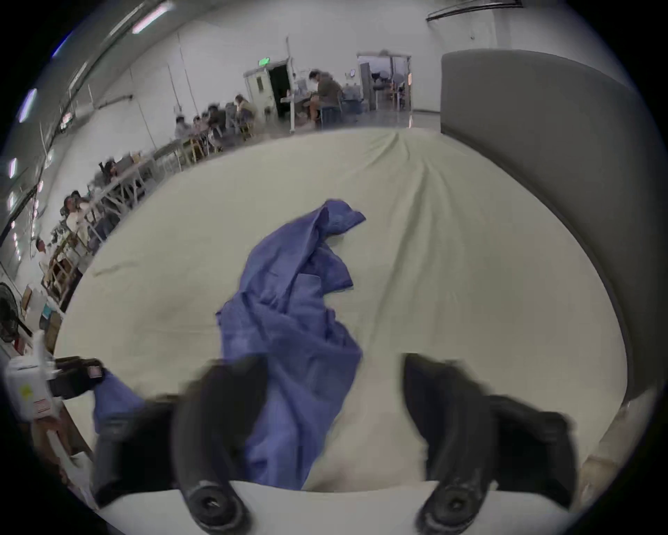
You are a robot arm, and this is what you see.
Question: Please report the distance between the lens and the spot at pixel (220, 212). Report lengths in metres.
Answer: The depth is 0.450 m.

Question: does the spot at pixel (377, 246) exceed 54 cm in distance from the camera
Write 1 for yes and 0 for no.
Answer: 0

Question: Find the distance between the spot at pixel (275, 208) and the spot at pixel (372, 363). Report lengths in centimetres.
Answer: About 36.6 cm.

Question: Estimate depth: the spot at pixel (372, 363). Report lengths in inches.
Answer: The camera is 7.4 in from the spot at pixel (372, 363).

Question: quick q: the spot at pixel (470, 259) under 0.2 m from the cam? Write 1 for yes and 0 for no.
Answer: 0

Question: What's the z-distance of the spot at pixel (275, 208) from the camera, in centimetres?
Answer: About 41.5 cm.

